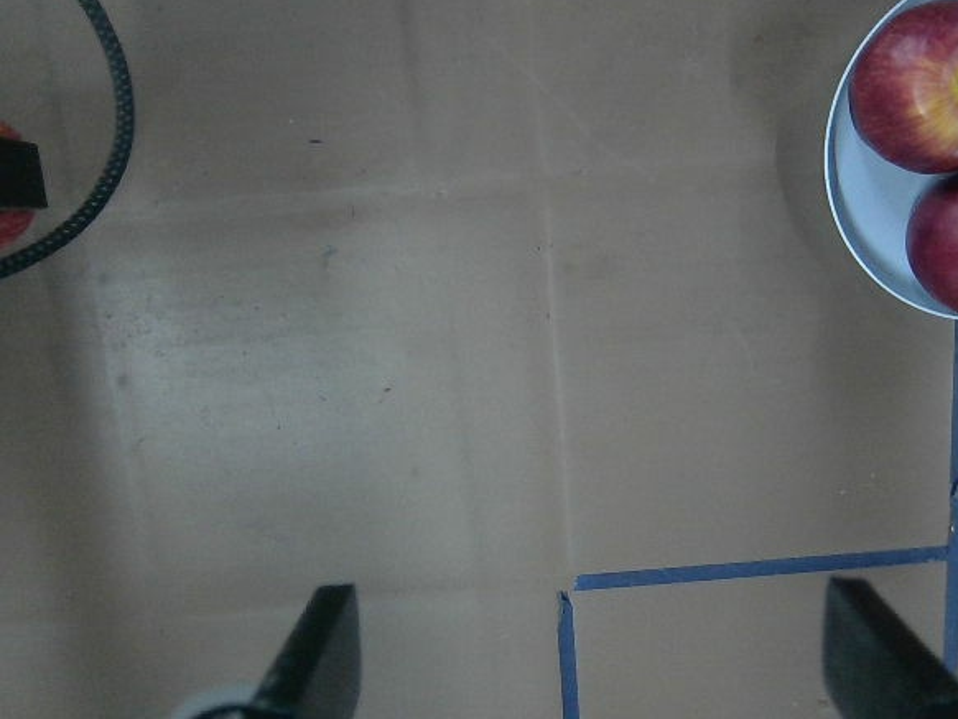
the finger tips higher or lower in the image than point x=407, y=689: higher
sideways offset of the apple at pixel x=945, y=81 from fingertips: right: 17.0 centimeters
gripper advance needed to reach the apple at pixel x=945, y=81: 19.3 centimeters
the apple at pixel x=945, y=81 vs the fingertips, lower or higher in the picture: higher
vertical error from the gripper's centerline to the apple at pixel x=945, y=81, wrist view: up: 14.7 centimeters
